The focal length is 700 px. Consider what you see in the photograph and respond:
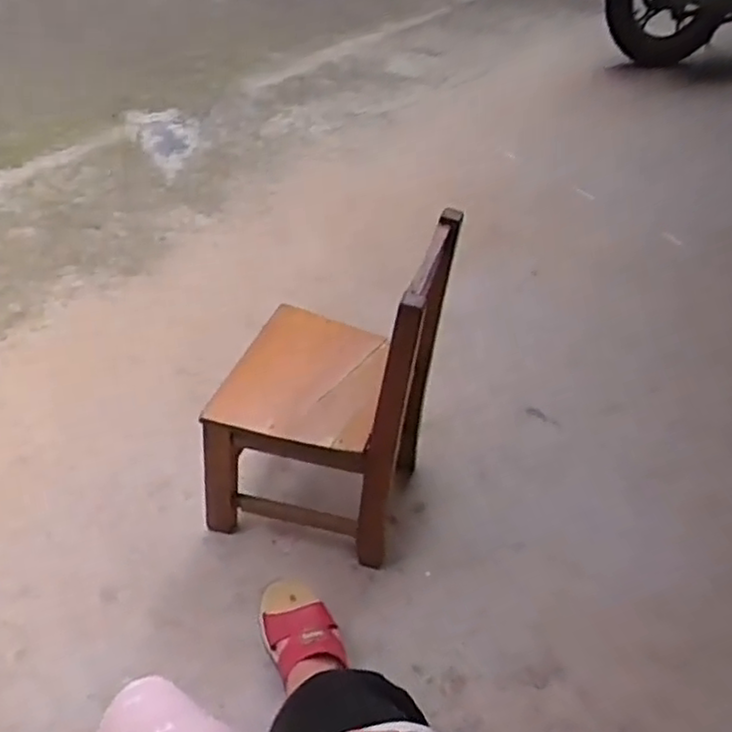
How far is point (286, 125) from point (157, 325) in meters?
1.10

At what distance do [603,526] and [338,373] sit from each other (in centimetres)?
50.0

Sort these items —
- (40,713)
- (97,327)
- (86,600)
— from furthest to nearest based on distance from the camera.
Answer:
(97,327), (86,600), (40,713)

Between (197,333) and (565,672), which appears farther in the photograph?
(197,333)

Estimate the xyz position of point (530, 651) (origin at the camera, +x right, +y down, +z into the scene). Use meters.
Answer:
(0.234, 0.406, 0.991)

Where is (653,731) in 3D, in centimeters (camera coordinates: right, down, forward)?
(33.4, 42.5, 81.1)

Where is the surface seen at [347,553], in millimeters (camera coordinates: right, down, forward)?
(-29, 294, 1095)

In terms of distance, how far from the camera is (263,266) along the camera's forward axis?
1755mm

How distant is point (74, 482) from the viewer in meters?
1.11

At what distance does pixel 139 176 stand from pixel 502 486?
1.46m

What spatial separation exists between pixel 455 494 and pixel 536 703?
405mm

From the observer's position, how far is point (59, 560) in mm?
1039

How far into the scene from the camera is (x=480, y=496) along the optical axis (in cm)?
124.5

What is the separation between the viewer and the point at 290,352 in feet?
3.38

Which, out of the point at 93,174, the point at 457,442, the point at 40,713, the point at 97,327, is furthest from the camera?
the point at 93,174

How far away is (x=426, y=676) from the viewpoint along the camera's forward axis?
0.97 meters

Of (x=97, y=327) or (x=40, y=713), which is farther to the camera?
(x=97, y=327)

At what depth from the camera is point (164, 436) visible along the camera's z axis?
1256 millimetres

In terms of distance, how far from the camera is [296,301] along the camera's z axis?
1.68 meters

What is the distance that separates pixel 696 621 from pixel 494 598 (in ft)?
1.01

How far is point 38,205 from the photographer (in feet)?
5.93

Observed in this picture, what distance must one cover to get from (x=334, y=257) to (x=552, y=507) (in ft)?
2.66

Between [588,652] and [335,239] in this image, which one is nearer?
[588,652]
